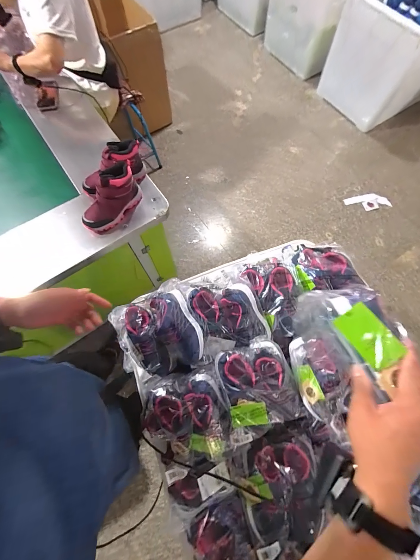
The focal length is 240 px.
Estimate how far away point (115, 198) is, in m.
0.75
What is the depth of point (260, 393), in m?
0.53
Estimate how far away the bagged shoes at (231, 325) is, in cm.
60.8
